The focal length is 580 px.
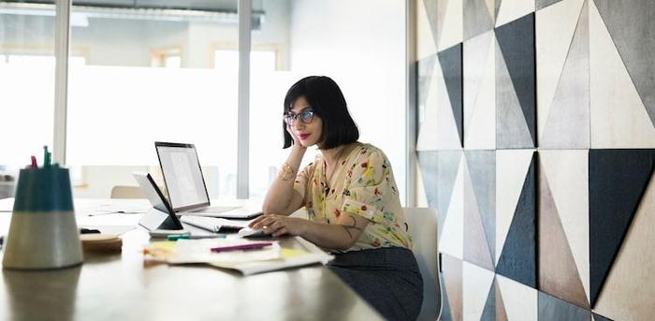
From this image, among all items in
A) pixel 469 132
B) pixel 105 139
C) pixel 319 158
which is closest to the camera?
pixel 319 158

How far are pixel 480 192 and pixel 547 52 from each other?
0.85 metres

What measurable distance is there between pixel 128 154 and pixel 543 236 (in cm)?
267

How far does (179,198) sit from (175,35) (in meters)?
2.17

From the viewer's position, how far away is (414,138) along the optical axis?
3.93 metres

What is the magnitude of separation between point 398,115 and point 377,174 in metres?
2.21

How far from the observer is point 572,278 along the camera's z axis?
2236 mm

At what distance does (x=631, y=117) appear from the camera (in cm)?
192

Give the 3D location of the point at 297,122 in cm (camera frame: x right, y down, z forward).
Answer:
(-11, -13, 203)

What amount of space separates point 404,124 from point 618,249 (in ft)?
7.00

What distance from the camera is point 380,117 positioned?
13.2 feet

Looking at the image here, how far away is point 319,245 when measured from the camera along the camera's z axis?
5.44ft

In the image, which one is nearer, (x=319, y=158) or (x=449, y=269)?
(x=319, y=158)

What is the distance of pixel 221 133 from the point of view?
12.9 ft

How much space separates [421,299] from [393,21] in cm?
262

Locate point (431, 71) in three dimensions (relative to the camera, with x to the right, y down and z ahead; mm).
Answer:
(659, -561, 3637)

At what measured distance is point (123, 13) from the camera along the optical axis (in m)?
3.86

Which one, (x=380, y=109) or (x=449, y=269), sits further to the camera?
(x=380, y=109)

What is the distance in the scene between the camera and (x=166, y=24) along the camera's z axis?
12.9ft

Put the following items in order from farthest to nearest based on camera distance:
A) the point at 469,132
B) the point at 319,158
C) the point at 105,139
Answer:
the point at 105,139 → the point at 469,132 → the point at 319,158

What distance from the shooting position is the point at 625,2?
195cm

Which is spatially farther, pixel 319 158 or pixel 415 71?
pixel 415 71

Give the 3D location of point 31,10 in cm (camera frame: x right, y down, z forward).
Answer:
(-195, -99, 379)
